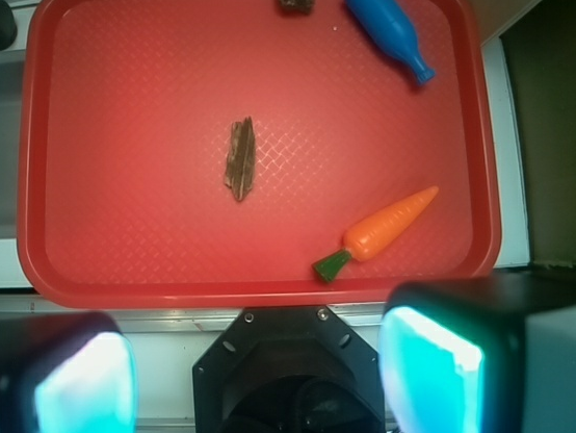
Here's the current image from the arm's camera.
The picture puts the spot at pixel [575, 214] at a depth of 0.280 meters.
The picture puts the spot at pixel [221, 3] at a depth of 0.304 meters.
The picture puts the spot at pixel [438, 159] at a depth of 0.315 meters.
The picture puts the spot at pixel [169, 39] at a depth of 0.297 meters.
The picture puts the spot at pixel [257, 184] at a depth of 0.296 meters.
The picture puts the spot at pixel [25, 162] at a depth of 0.265 meters.
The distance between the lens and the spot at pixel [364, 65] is 0.314 meters.
